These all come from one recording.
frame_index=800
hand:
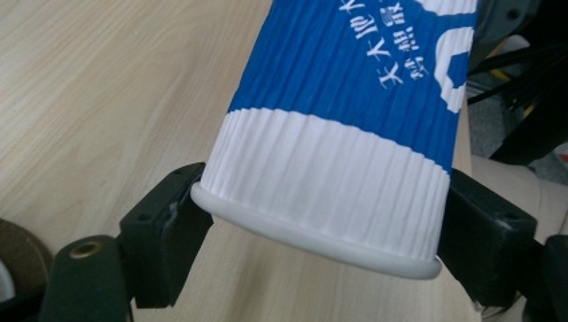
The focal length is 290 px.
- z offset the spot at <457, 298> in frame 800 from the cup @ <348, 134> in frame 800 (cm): 11.5
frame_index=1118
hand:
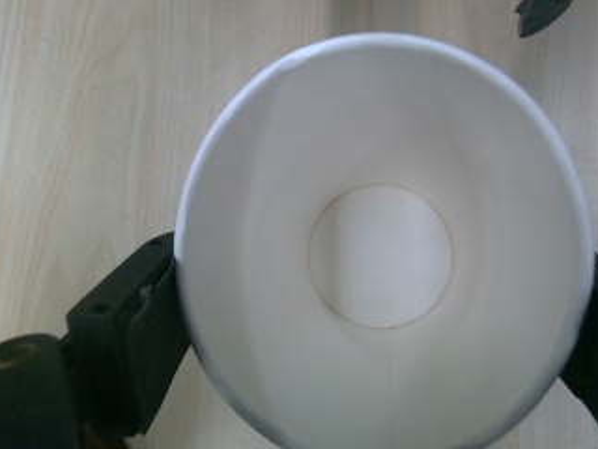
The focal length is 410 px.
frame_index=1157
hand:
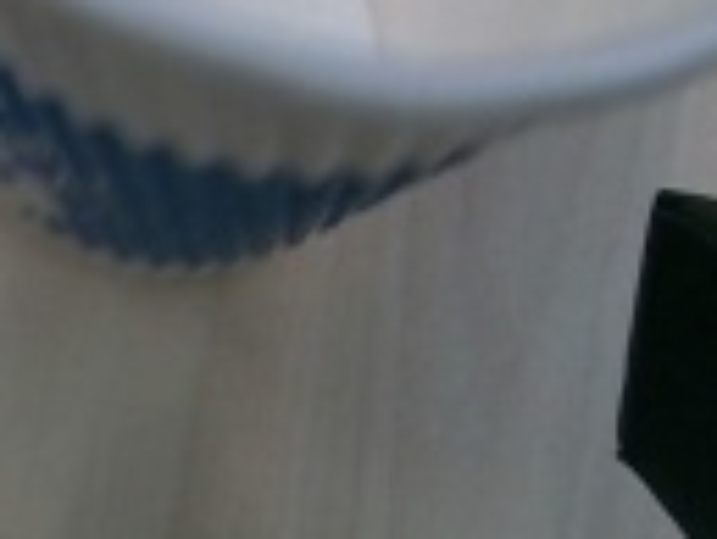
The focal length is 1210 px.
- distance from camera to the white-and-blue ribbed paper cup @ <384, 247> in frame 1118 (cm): 13.5
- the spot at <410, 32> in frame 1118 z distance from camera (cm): 17.5
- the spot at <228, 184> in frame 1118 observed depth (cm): 8.5
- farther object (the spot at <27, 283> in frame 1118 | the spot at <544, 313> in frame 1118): spot at <27, 283> in frame 1118
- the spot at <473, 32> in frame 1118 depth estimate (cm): 17.0
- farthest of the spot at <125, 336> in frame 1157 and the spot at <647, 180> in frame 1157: spot at <647, 180> in frame 1157
